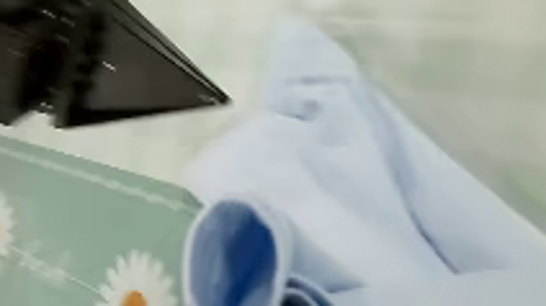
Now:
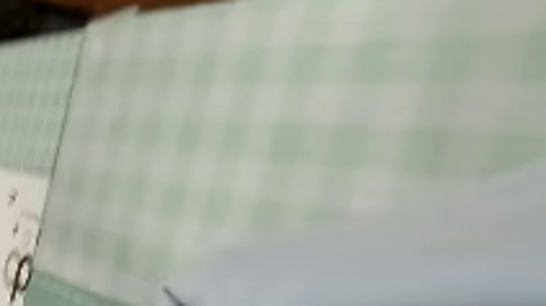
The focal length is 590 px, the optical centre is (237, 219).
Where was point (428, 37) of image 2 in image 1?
out of view
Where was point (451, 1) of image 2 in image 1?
out of view
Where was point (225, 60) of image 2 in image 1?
out of view
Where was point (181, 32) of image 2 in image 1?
out of view
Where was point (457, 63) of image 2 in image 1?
out of view
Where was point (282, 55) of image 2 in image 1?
out of view
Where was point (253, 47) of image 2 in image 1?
out of view
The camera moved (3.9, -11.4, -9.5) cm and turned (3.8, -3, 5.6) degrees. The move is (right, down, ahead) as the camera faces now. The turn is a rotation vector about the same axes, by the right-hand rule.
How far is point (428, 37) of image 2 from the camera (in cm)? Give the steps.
In image 1: out of view, so can't triangulate
Depth ≈ 51.5 cm
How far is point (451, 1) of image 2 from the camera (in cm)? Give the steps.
In image 1: out of view, so can't triangulate
Depth ≈ 50.1 cm
